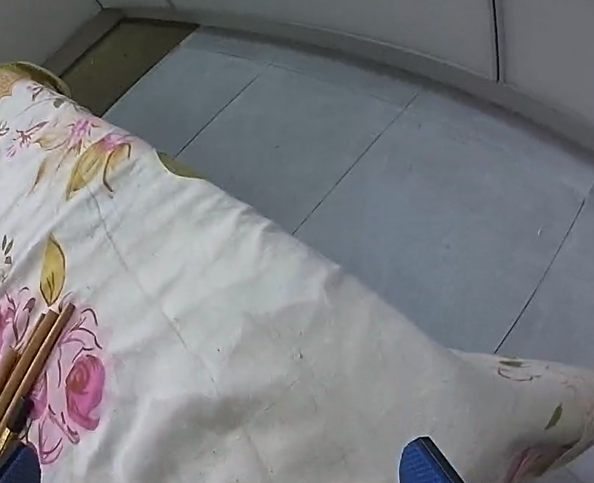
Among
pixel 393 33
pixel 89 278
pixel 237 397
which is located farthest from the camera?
pixel 393 33

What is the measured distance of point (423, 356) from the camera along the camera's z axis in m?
0.16

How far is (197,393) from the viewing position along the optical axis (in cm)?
17.9

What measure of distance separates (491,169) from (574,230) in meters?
0.14

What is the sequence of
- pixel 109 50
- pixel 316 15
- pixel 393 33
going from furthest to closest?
pixel 109 50 > pixel 316 15 > pixel 393 33

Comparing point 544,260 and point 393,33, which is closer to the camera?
point 544,260

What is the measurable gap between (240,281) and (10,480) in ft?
0.44

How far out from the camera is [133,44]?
3.546 ft

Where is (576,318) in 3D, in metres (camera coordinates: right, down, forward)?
(0.315, 0.069, 0.435)

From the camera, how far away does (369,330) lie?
17.4 centimetres

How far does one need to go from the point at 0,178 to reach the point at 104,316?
0.24 m

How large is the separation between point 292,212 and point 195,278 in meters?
0.42

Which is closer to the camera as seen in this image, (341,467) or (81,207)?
(341,467)

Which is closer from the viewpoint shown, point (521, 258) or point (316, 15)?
point (521, 258)

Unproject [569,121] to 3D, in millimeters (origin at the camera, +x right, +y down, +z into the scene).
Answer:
(348, -165, 494)

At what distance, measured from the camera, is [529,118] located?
0.57 metres

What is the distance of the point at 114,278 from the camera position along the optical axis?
231 millimetres

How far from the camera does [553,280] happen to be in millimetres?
466

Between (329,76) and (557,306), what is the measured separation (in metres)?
0.51

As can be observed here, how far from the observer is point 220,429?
0.17m

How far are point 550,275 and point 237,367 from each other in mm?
432

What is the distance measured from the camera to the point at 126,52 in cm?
106.9

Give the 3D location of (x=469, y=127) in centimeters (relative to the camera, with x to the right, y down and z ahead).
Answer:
(24.9, -16.8, 60.9)
